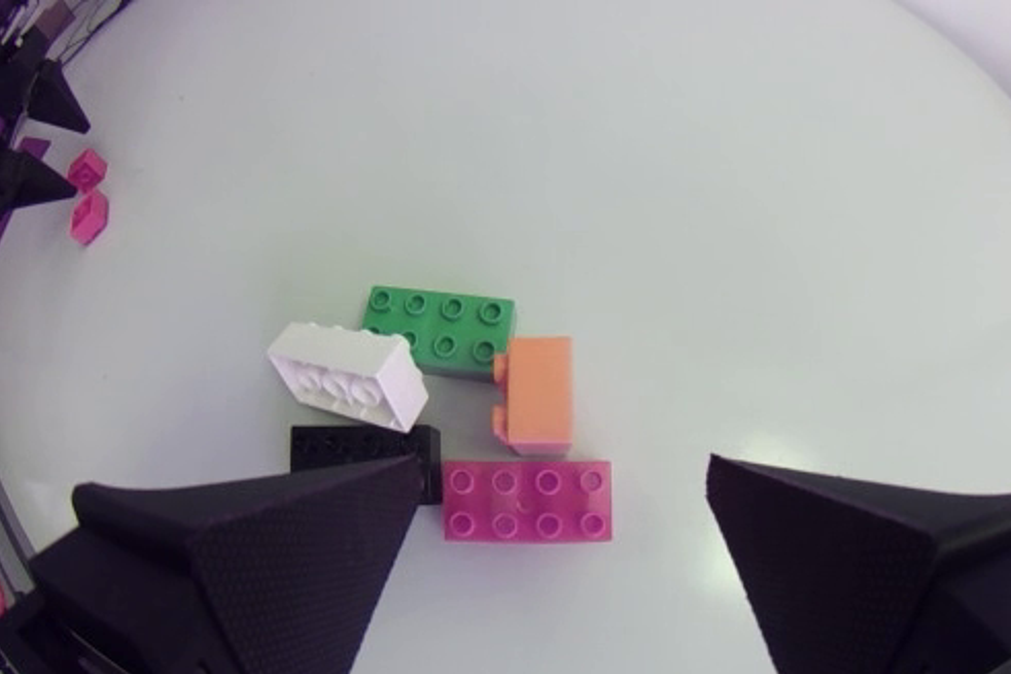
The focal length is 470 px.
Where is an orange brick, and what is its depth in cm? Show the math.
Location: (532, 369)
Endpoints: (532, 339), (532, 452)
Size in pixels = 452 - 339 = 113 px
True size ≈ 3.3 cm
Depth = focal length · true size / size in pixels = 470 · 3.3 / 113 = 13.7 cm
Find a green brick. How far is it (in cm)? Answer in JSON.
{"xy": [454, 326], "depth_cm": 18.3}
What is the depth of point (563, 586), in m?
0.174
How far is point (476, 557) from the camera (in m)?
0.176
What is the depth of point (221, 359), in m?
0.194
